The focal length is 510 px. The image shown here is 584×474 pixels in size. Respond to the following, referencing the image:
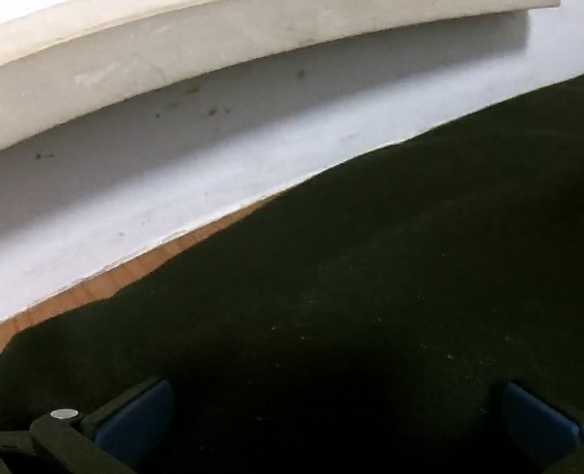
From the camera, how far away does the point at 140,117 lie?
0.20 m

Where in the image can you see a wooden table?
(71,304)

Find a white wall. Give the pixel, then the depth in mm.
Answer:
(140, 199), 222 mm

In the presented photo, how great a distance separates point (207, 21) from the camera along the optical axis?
16.2 centimetres

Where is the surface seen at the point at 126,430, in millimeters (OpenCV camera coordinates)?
(-40, 45, 109)

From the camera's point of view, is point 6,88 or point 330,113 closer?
point 6,88

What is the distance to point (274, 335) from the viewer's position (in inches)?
5.85

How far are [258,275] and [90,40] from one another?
0.10 metres

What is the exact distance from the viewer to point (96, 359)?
15.2 cm

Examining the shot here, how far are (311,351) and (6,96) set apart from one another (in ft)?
0.39

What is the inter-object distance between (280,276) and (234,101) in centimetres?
9.5

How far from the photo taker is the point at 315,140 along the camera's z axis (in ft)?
0.88

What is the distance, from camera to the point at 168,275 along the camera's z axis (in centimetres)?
19.4

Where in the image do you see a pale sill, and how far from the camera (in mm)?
[192,16], 159 mm

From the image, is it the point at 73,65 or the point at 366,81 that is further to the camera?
the point at 366,81

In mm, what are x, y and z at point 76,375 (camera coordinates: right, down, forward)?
(-69, 43, 146)

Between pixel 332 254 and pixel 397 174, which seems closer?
pixel 332 254

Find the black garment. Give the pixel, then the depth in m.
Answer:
[430, 260], 0.174 m

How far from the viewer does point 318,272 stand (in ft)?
0.57

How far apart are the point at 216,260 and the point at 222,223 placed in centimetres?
5.5

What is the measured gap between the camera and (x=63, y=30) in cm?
14.9
